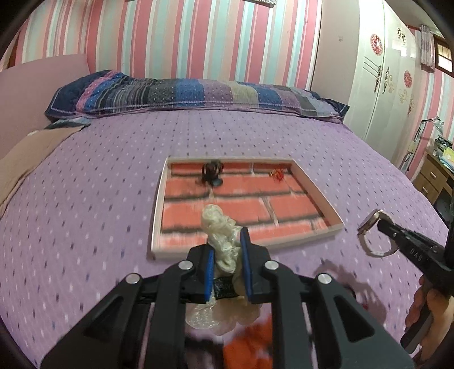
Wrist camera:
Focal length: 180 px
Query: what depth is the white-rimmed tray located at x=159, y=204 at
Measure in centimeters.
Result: About 29.0cm from the camera.
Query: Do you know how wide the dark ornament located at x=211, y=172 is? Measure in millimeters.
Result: Something like 43mm.
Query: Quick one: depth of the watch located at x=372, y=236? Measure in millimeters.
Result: The camera is 292mm from the watch located at x=372, y=236.
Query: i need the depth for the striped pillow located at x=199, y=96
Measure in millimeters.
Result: I'd estimate 890mm.
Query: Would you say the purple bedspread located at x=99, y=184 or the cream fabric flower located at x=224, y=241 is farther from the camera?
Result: My answer is the purple bedspread.
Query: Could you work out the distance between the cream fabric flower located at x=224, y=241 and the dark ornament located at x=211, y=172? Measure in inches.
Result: Somewhere around 10.9in.
